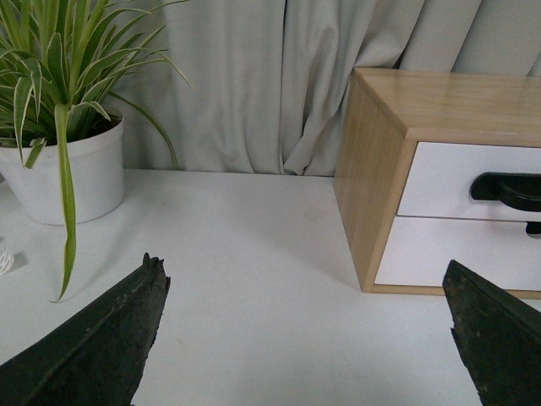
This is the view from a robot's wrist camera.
- my fingertips and the potted plant near column 64, row 160: how far apart? Use inches.
- 14.0 in.
